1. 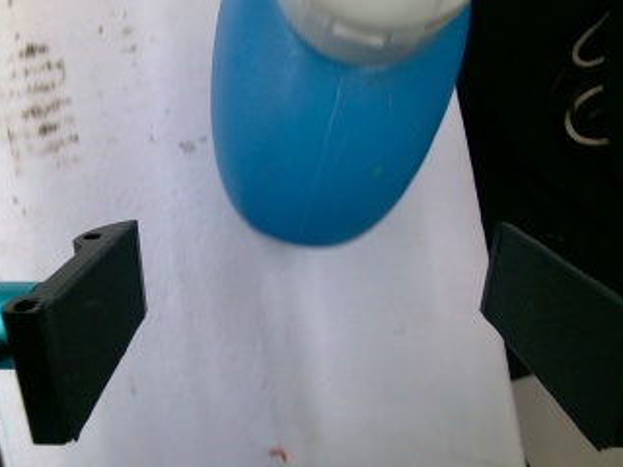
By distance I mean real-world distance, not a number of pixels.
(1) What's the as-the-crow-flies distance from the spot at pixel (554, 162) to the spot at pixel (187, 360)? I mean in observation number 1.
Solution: roughly 31.7 cm
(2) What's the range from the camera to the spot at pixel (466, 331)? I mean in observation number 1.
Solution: roughly 26.2 cm
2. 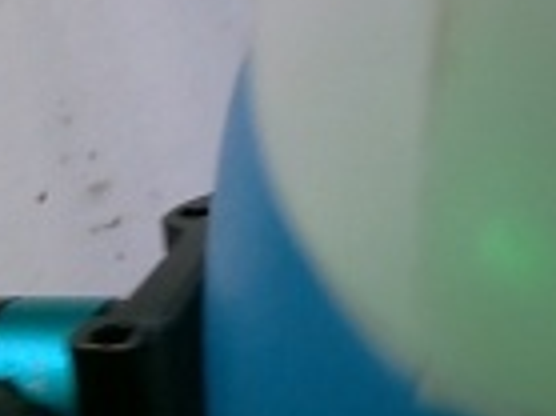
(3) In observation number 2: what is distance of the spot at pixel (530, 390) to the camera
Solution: roughly 6.1 cm
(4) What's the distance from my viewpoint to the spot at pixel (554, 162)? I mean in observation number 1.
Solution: roughly 35.4 cm
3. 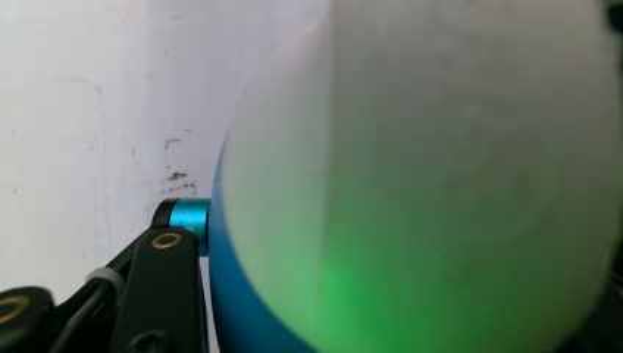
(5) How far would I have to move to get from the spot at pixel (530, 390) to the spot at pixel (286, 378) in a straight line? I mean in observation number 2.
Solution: roughly 2.2 cm
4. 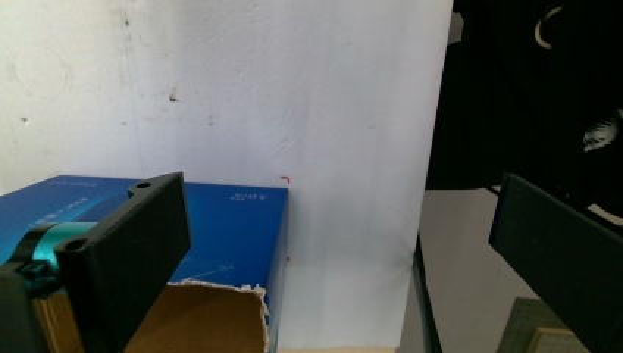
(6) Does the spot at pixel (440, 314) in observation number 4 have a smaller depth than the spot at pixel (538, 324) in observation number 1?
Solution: nope
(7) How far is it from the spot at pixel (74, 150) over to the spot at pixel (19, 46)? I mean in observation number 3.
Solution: roughly 13.1 cm
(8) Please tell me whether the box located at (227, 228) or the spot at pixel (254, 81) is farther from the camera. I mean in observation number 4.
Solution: the spot at pixel (254, 81)
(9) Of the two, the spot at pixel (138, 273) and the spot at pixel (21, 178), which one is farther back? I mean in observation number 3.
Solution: the spot at pixel (21, 178)
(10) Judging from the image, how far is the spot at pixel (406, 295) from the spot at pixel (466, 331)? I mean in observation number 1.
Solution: roughly 4.4 cm
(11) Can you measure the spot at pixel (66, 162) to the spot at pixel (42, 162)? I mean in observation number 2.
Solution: roughly 0.6 cm
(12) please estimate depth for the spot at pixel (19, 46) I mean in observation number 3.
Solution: roughly 31.3 cm
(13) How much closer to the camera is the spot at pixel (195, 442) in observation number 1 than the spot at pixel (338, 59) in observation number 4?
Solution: 5.7 cm
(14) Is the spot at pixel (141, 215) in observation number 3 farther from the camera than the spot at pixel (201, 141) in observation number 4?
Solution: nope
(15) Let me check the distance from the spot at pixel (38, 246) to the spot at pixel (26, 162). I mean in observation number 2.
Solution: roughly 2.4 cm
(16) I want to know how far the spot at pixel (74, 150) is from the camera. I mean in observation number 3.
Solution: roughly 28.6 cm
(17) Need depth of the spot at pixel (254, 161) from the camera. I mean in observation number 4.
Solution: roughly 32.9 cm
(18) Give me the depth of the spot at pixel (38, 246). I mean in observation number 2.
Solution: roughly 24.6 cm
